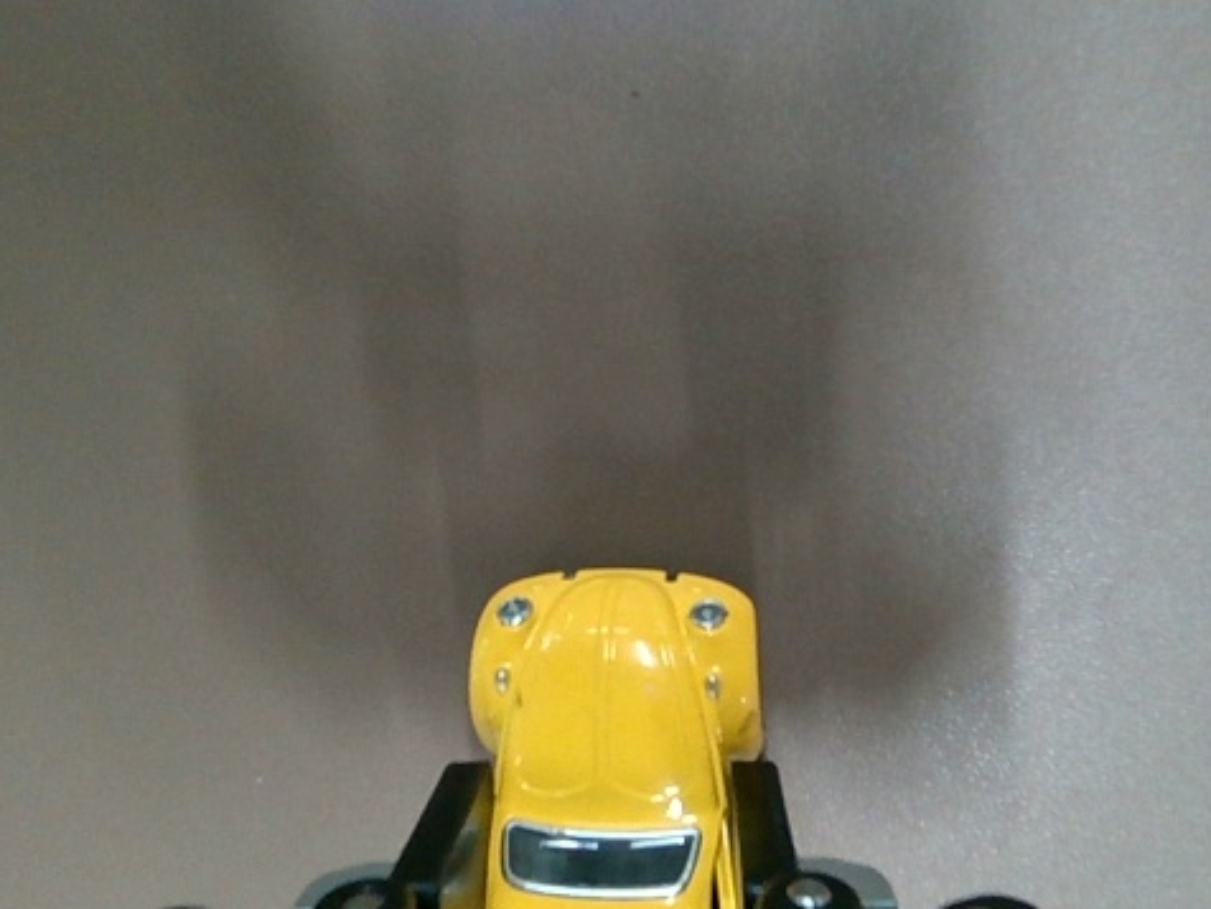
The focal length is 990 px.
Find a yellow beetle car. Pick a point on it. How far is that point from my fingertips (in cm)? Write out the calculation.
Where the fingertips would meet: at (613, 808), depth ~ 16.4 cm
Yellow beetle car: at (611, 676), depth ~ 14.4 cm
Ahead = object depth - fingertip depth = 14.4 - 16.4 = -2.0 cm
Right of the fingertips ~ 0.1 cm
Down from the fingertips ~ -2.7 cm
Total distance = sqrt(ahead**2 + right**2 + down**2) = sqrt((-2.0)**2 + 0.1**2 + (-2.7)**2) = 3.4 cm
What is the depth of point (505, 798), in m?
0.14
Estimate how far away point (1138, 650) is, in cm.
15.7
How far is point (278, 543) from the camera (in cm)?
17.5
